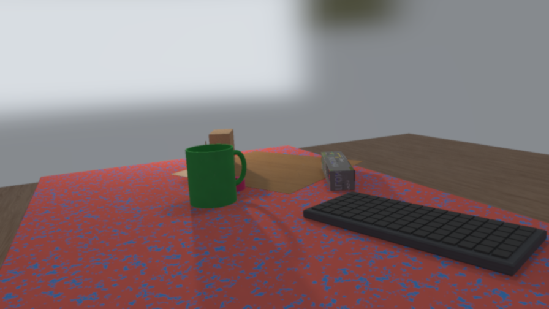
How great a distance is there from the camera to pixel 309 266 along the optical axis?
49.3 centimetres

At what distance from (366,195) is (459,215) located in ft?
0.512

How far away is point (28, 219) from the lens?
2.354ft

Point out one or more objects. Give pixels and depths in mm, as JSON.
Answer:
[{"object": "keyboard", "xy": [433, 230], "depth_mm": 539}, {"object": "mug", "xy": [213, 175], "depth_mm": 719}, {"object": "box", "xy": [337, 171], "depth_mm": 790}]

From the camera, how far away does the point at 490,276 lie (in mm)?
449

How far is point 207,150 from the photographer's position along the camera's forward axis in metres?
0.793

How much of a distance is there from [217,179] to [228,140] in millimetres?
292

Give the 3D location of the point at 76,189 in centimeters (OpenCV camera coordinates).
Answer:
(-43.0, 7.7, 90.5)

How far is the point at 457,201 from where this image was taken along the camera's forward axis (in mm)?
701

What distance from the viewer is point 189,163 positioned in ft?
2.395

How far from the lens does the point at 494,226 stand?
541 millimetres

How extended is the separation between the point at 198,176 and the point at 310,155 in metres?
0.489

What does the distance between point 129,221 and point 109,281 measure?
0.211m

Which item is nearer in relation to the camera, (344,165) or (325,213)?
(325,213)

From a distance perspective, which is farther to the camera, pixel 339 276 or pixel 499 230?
pixel 499 230

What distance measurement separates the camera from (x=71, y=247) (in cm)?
58.7

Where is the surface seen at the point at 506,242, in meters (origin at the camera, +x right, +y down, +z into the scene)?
(0.274, 0.104, 0.492)

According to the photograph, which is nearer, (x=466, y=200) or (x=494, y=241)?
(x=494, y=241)
